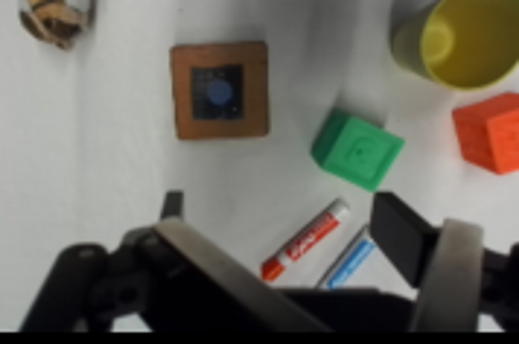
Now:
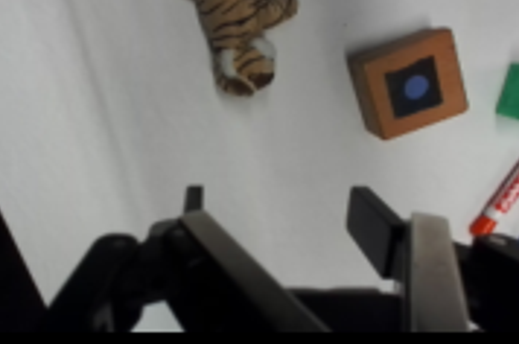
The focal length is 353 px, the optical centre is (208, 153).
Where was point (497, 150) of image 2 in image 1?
[303, 193]
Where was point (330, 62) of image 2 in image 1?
[158, 45]
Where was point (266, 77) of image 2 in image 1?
[67, 27]
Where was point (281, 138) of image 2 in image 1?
[92, 108]
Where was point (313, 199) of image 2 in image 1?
[111, 185]
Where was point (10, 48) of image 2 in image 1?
out of view
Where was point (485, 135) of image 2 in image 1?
[295, 174]
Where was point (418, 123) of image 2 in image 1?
[215, 132]
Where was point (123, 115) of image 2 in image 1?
out of view
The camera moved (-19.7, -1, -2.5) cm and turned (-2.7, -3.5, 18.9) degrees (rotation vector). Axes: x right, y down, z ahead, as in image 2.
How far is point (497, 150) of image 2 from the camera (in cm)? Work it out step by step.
In image 1: (303, 193)
Lens distortion: small
Corrected for the turn = (303, 193) rotated by (2.7, 3.5, -18.9) degrees = (331, 140)
Disparity in x = 331 - 497 = -166 px
Pixels from centre = 331 - 208 = 123 px
Depth = (focal length * move right - pixels from centre * move ahead) / disparity = (353 * (-19.7) - 123 * (-2.5)) / (-166) = (-6954.1 - (-307.5)) / (-166) = -6646.6 / (-166) = 40.0 cm
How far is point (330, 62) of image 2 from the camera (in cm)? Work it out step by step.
In image 1: (158, 45)
Lens distortion: small
Corrected for the turn = (158, 45) rotated by (2.7, 3.5, -18.9) degrees = (144, 47)
Disparity in x = 144 - 330 = -186 px
Pixels from centre = 144 - 208 = -64 px
Depth = (focal length * move right - pixels from centre * move ahead) / disparity = (353 * (-19.7) - (-64) * (-2.5)) / (-186) = (-6954.1 - 160) / (-186) = -7114.1 / (-186) = 38.2 cm
